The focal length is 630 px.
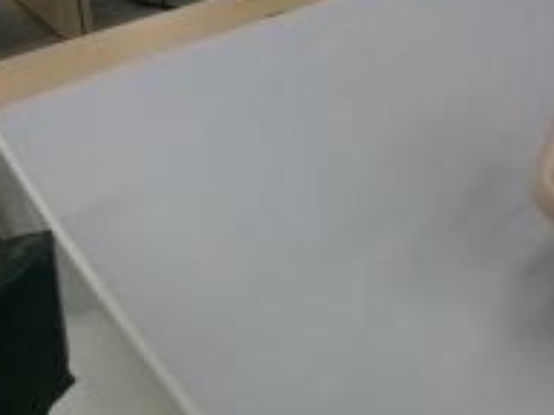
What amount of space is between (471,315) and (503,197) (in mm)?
93

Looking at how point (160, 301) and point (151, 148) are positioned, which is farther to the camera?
point (151, 148)

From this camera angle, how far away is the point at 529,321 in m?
0.283

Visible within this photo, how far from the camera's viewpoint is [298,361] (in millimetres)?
263

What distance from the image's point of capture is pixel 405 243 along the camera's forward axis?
31.9cm

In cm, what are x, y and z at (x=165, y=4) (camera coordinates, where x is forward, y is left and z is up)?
(201.0, 35.1, 64.8)

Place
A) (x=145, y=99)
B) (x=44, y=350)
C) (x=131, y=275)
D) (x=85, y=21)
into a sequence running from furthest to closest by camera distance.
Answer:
1. (x=85, y=21)
2. (x=145, y=99)
3. (x=131, y=275)
4. (x=44, y=350)

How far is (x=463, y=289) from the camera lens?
0.974 feet

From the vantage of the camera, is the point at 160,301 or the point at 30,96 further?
the point at 30,96

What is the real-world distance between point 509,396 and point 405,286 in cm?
6.8

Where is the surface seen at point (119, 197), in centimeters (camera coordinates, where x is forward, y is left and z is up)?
(33.8, 8.4, 0.5)

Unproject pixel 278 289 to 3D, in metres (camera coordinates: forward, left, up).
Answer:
(0.293, -0.001, -0.038)

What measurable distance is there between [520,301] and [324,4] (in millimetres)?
334

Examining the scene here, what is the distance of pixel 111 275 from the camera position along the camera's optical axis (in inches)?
11.67

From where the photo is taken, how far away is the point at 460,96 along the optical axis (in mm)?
429

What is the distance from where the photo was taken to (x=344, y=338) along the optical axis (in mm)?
273

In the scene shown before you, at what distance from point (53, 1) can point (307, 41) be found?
1558 millimetres

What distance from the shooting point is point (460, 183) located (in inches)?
14.11

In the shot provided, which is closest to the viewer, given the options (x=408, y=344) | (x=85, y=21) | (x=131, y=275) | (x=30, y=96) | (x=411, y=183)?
(x=408, y=344)

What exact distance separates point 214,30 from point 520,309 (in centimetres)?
35.8

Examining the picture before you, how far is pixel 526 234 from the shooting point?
32.7 cm

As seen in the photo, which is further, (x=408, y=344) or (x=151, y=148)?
(x=151, y=148)

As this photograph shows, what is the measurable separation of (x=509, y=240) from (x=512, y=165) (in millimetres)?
69
